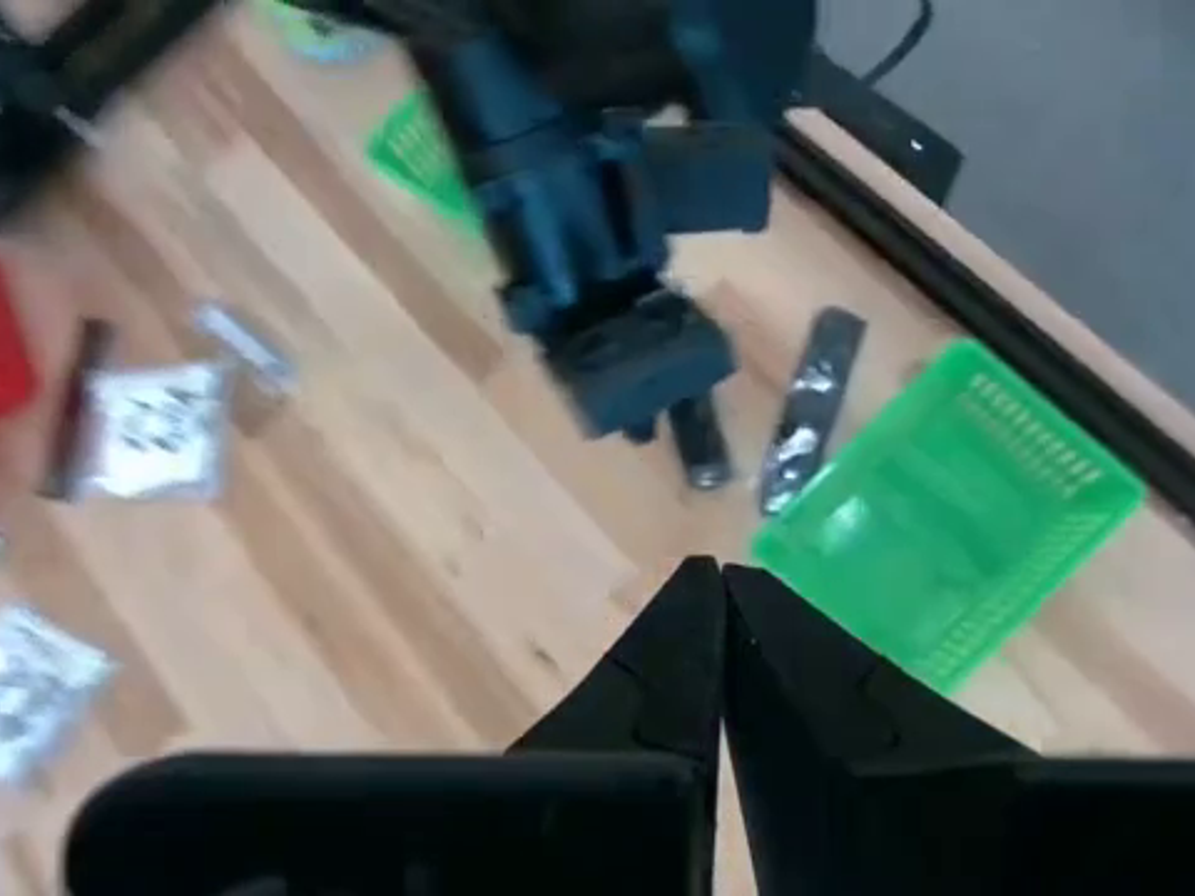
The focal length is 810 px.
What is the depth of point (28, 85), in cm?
56.2
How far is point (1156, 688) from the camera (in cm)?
40.2
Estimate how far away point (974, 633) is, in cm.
39.5
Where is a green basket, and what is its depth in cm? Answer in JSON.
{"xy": [972, 499], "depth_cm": 43.6}
